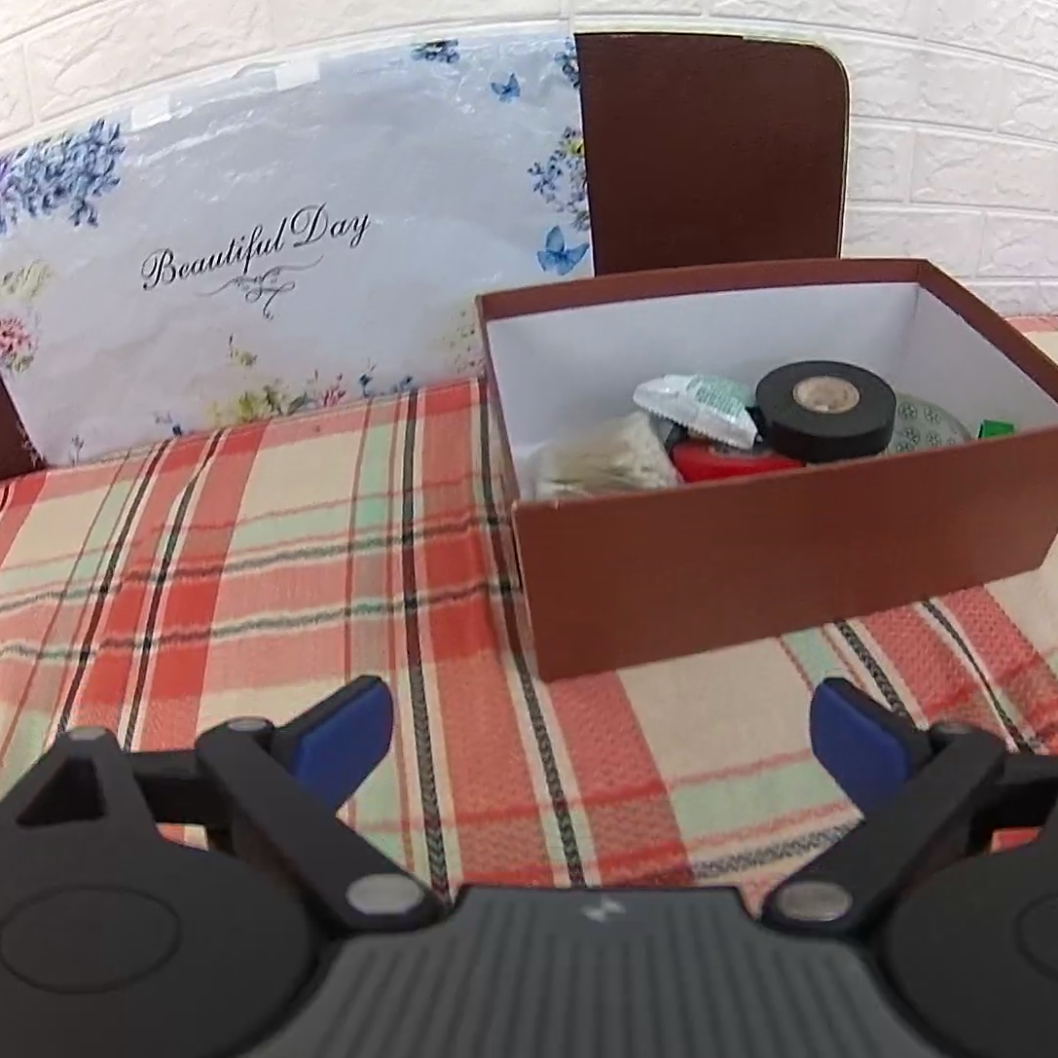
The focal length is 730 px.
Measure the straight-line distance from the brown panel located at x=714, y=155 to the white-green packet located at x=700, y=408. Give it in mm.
Straight line: 227 millimetres.

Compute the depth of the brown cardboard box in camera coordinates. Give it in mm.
The camera is 287 millimetres from the brown cardboard box.

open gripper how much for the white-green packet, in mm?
Around 34 millimetres, I'd say.

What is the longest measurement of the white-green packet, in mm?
around 65 millimetres

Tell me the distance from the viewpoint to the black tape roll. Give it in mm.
It's 355 millimetres away.

